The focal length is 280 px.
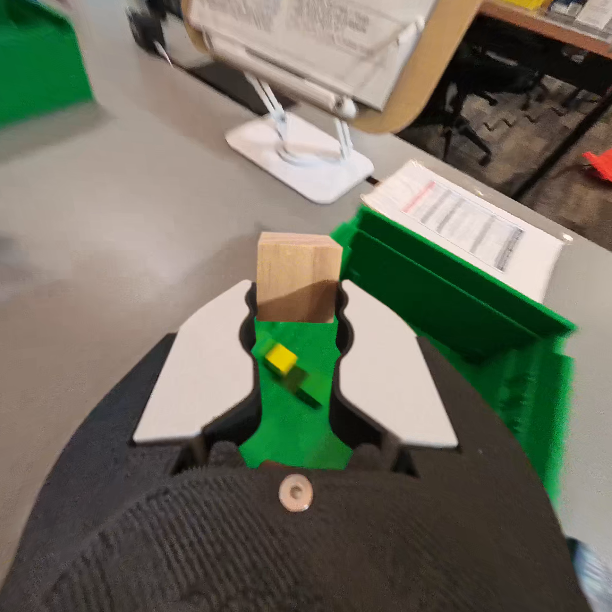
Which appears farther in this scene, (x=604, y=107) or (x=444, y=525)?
(x=604, y=107)

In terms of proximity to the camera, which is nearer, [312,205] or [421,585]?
[421,585]

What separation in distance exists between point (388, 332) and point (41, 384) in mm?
303

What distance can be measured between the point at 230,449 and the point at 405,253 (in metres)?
0.264

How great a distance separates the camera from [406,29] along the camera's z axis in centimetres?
25.3

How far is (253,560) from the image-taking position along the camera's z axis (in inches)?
1.71

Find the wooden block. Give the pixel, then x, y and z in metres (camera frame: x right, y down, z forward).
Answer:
[298,276], at (-0.004, -0.014, 0.129)

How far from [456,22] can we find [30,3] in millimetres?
626

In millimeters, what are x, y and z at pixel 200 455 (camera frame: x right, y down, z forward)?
(-25, 35, 65)

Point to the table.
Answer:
(109, 218)

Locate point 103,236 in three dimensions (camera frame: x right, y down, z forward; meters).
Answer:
(-0.246, -0.085, 0.329)

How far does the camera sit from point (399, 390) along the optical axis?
0.251ft

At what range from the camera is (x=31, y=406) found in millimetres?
231

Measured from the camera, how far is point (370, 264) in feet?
1.030

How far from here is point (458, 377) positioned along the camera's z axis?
0.081m

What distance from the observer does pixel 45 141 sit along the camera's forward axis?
395mm

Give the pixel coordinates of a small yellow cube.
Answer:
[281,357]

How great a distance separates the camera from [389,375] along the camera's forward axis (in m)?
0.081

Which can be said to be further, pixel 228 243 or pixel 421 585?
pixel 228 243

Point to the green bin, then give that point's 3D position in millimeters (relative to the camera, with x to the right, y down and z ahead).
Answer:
(451, 308), at (149, 2, 292)

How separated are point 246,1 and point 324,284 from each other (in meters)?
0.383
